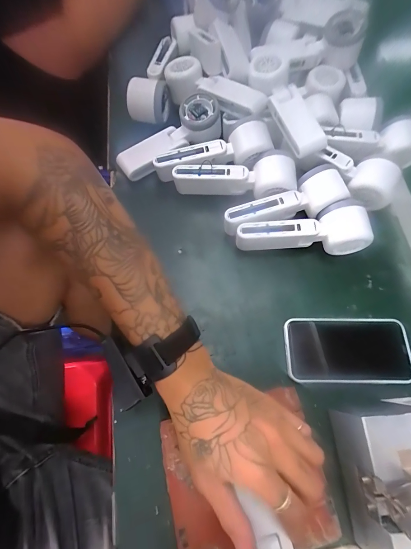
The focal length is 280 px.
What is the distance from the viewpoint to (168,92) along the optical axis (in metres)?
0.421

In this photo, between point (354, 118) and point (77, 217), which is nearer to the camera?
point (77, 217)

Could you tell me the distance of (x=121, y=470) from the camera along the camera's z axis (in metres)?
0.301

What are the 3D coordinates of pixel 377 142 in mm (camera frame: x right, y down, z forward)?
(240, -184, 395)

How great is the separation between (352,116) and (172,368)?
1.365 feet

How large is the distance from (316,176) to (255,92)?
0.152 metres

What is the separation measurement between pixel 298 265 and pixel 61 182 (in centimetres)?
29.4

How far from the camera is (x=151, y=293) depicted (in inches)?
9.89

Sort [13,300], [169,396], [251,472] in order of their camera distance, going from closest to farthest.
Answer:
[251,472] < [169,396] < [13,300]

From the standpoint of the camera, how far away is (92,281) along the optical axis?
9.64 inches

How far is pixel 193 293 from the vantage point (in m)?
0.369

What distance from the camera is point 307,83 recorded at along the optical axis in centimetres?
42.7

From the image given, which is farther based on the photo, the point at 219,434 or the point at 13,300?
the point at 13,300

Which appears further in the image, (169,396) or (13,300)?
(13,300)

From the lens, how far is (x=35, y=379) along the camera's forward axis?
15.37 inches

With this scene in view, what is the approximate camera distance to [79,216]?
0.230 metres

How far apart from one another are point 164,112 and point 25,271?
31.3cm

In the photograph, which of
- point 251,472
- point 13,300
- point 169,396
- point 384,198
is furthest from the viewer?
point 384,198

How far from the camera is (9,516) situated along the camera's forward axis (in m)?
0.361

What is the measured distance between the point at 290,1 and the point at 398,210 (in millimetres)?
380

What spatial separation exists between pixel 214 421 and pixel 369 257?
30.3 cm

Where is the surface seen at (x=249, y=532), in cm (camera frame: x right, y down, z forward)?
(3.5, 20.2, 22.1)

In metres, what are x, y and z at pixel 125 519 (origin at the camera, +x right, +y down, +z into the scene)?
(-0.082, 0.251, 0.289)
